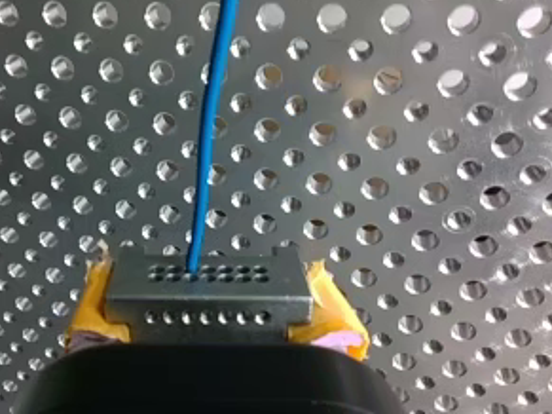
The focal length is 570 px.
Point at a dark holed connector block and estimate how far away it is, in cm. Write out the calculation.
Location: (234, 302)
Edge pixels: (107, 296), (310, 296)
Size in pixels = 310 - 107 = 203 px
Actual size ≈ 4.1 cm
Distance = focal length × actual size / size in pixels = 570 × 4.1 / 203 = 11.5 cm
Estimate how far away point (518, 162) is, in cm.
19.3
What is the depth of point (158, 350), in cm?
8.4
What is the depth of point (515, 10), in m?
0.17
